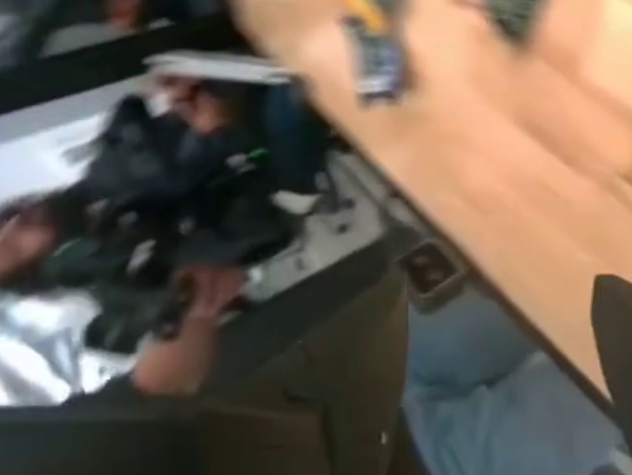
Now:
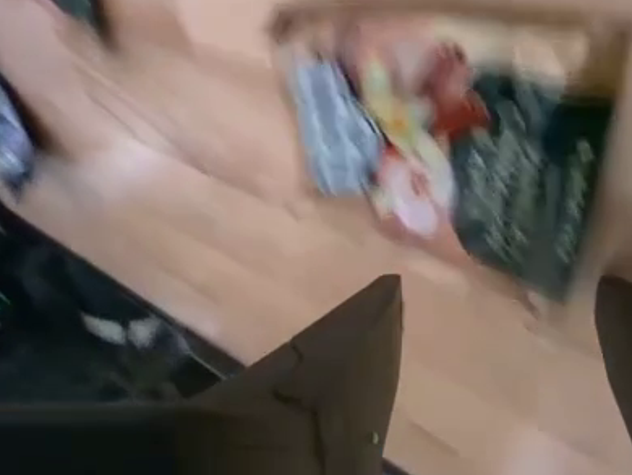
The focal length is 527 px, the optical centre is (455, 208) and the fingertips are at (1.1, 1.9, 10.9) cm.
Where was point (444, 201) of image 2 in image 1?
out of view
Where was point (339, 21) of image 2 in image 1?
out of view
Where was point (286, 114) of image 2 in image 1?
out of view
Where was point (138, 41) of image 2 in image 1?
[538, 60]
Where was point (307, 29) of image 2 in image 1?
out of view
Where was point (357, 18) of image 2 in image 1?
out of view
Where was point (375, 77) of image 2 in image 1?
out of view
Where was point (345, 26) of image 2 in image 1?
out of view
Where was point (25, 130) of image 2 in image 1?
[399, 73]
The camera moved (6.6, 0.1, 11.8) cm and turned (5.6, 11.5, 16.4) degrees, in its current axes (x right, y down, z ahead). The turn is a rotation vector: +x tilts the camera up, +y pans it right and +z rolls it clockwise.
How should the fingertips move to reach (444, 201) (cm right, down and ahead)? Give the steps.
Same point in image 1: out of view, so can't triangulate
Depth by eye ≈ 11.3 cm
Right of the camera = (x - centre x) * depth / focal length = (444 - 455) * 11.3 / 527 = -0.2 cm
Down from the camera = (y - centre y) * depth / focal length = (201 - 208) * 11.3 / 527 = -0.2 cm
Offset = (right, down, depth) - fingertips = (-0.2, -0.2, 11.3) - (1.1, 1.9, 10.9) = (-1.3, -2.1, 0.4) cm
Between the fingers? maybe
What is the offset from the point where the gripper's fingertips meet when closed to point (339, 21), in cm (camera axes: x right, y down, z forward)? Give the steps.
Same point in image 1: out of view, so can't triangulate
Depth by eye ≈ 10.7 cm
Right of the camera = (x - centre x) * depth / focal length = (339 - 455) * 10.7 / 527 = -2.4 cm
Down from the camera = (y - centre y) * depth / focal length = (21 - 208) * 10.7 / 527 = -3.8 cm
Offset = (right, down, depth) - fingertips = (-2.4, -3.8, 10.7) - (1.1, 1.9, 10.9) = (-3.5, -5.7, -0.2) cm
Between the fingers? no
